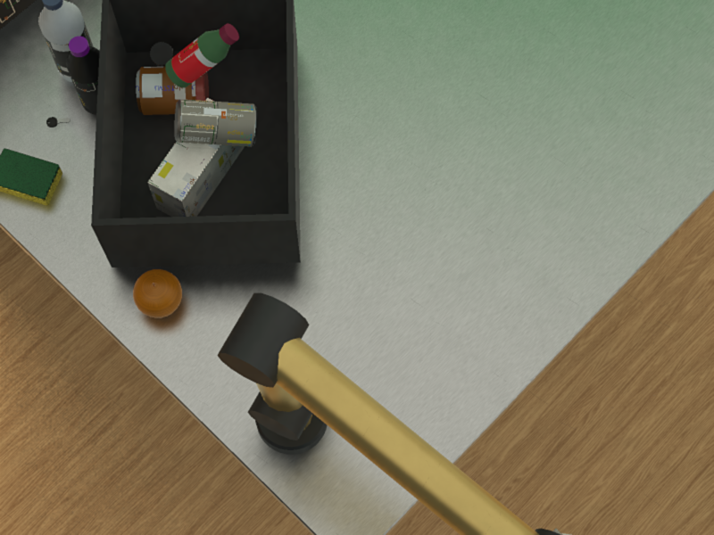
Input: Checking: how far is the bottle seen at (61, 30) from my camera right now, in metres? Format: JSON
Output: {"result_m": 2.04}
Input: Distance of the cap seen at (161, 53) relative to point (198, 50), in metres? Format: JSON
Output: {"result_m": 0.11}
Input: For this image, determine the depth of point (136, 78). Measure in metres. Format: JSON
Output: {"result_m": 2.10}
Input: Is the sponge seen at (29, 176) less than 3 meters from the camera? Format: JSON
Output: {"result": true}
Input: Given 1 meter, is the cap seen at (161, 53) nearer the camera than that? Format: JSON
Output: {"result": false}
